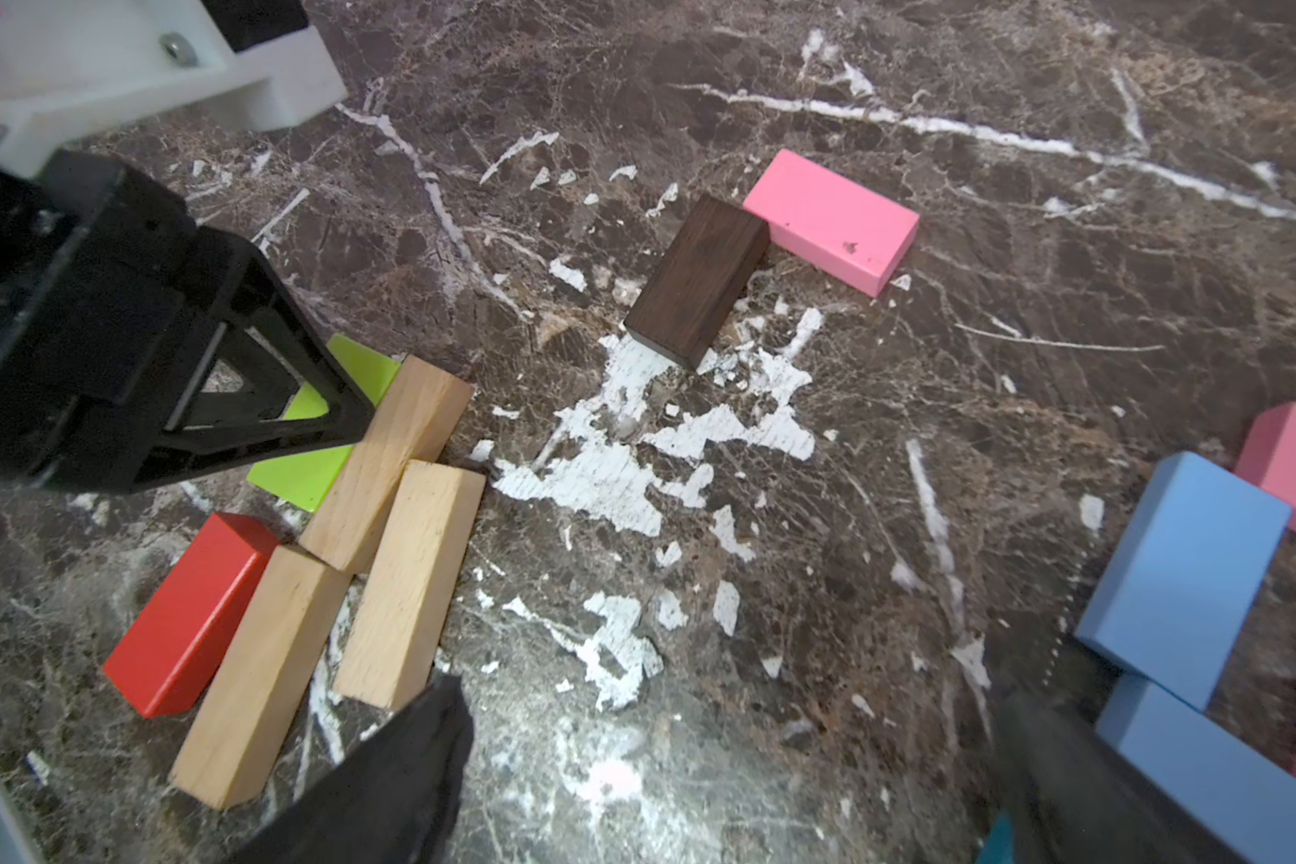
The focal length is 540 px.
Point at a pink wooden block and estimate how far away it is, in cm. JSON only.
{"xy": [832, 219], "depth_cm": 19.8}
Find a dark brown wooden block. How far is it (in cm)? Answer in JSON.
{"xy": [698, 282], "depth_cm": 19.9}
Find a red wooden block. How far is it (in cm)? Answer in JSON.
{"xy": [188, 612], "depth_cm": 19.4}
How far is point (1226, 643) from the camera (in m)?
0.143
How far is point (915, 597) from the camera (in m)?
0.172
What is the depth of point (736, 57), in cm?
24.8
